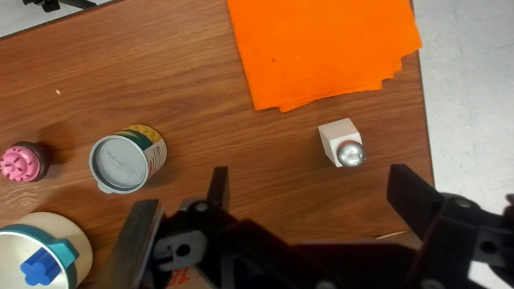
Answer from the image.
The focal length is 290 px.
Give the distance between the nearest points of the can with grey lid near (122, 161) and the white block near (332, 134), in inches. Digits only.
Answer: 7.1
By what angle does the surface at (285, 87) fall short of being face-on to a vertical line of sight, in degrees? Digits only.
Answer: 4
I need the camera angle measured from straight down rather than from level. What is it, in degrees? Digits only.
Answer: 16
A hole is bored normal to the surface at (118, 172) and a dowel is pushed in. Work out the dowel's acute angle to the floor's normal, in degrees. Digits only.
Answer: 1
